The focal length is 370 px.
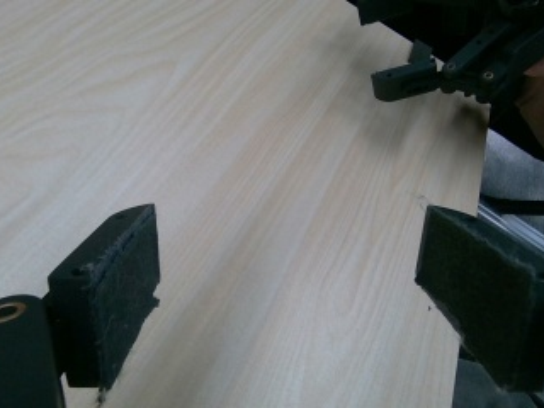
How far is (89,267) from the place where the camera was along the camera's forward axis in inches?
2.57

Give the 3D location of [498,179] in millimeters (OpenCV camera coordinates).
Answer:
(848, -92, 1408)

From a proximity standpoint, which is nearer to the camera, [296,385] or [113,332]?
[113,332]

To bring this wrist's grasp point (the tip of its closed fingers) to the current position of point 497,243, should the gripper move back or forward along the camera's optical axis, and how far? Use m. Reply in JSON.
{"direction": "back", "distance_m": 0.037}

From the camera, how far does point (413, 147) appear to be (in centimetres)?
29.2

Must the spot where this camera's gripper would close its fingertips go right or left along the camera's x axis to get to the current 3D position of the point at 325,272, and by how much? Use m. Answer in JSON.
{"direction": "right", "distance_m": 0.024}

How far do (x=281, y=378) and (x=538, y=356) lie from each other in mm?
120

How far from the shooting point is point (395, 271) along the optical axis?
0.733 ft

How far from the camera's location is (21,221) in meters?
0.161

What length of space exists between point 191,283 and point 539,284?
141 millimetres

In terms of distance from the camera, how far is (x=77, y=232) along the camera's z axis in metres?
0.167

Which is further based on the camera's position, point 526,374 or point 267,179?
point 267,179

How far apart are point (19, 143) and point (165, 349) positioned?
125mm

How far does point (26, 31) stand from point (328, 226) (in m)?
0.218

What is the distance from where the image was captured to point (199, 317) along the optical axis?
0.168m

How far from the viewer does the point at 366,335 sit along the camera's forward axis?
0.638 feet

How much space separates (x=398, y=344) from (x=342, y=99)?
0.183 meters

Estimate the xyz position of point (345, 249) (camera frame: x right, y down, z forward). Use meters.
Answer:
(0.043, 0.026, 0.218)

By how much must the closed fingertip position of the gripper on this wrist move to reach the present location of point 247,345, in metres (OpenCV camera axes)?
(-0.016, 0.058, 0.056)

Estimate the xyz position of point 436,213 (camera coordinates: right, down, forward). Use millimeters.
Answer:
(40, 2, 93)

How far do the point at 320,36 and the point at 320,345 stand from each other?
26.4 centimetres

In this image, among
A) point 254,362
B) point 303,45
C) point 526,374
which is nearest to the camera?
point 526,374

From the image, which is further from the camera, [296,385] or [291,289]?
[291,289]

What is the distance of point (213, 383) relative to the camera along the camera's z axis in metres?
0.156

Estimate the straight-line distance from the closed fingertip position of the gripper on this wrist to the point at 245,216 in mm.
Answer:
93

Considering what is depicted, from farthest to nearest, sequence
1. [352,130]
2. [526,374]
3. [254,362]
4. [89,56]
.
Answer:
1. [352,130]
2. [89,56]
3. [254,362]
4. [526,374]

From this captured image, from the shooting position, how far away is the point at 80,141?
192mm
